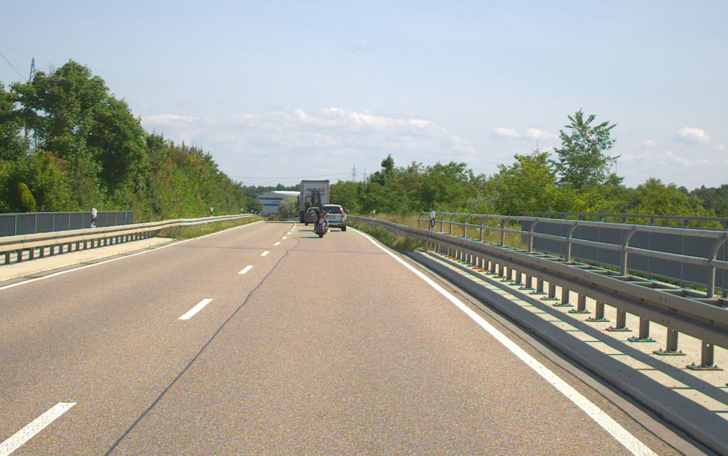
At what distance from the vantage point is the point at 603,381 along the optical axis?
12538mm

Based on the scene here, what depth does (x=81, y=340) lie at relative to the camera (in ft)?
52.1

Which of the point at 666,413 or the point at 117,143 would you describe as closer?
the point at 666,413

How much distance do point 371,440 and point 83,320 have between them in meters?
9.40

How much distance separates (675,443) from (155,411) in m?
3.73

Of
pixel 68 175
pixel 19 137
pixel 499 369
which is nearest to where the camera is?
pixel 499 369

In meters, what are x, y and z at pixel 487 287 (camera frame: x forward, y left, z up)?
(24.62, -2.02, -0.98)

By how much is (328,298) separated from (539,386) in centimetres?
1034

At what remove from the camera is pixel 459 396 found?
11.6 m

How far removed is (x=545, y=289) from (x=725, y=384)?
1171 centimetres

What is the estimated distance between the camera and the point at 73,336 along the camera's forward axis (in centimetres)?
1625

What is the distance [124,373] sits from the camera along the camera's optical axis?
42.6 ft

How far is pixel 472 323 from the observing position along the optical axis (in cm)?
1827

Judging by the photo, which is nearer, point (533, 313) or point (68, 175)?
point (533, 313)

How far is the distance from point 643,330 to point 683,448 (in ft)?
24.8

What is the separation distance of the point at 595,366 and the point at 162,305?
347 inches

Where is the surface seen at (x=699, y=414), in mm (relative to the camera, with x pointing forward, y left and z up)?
(10199, -2271, -1256)

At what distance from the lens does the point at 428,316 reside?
1928 centimetres

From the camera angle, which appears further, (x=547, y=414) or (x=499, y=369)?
(x=499, y=369)

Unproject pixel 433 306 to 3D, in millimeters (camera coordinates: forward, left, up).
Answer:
(20921, -962, -1084)

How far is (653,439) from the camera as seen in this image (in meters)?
9.58

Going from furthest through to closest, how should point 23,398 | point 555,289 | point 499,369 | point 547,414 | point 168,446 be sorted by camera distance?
point 555,289, point 499,369, point 23,398, point 547,414, point 168,446

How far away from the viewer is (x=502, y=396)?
11.6 meters
